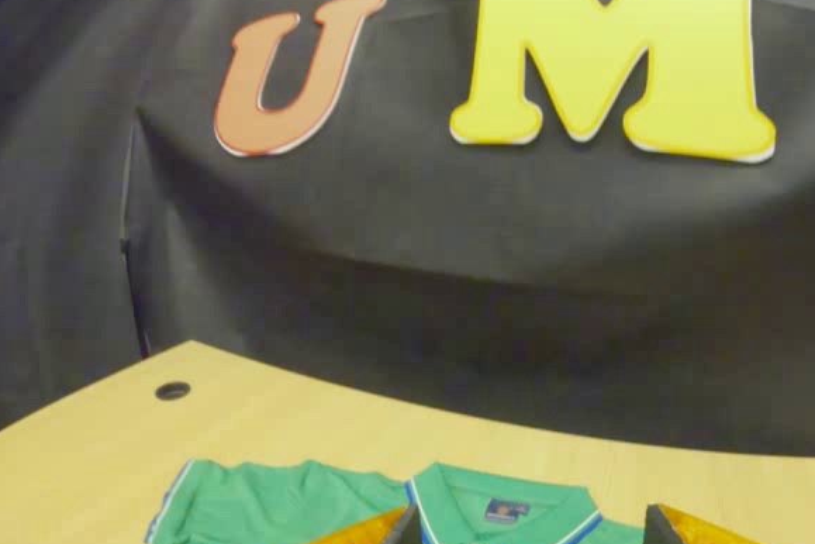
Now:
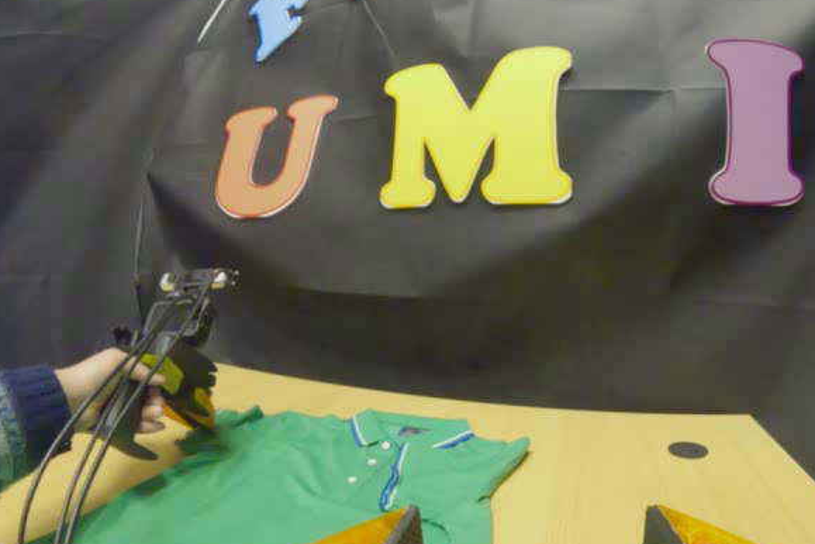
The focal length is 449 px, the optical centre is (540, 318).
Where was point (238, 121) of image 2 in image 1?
[249, 34]
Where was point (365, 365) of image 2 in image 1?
[422, 370]
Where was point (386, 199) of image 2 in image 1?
[459, 128]
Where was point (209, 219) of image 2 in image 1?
[204, 158]
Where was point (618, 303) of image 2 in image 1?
[810, 319]
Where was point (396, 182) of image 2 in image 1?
[477, 104]
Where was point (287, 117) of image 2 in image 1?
[314, 22]
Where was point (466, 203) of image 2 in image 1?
[595, 144]
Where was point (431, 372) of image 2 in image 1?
[520, 388]
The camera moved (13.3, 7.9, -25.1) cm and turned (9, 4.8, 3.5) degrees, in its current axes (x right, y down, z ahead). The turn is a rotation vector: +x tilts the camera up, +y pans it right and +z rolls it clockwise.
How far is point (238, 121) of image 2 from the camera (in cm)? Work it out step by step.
Match in image 1: (249, 34)
Lens distortion: too large to triangulate
Estimated depth ≈ 77.6 cm
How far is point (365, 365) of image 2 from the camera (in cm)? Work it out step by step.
Match in image 1: (422, 370)
Lens distortion: too large to triangulate
Estimated depth ≈ 80.2 cm
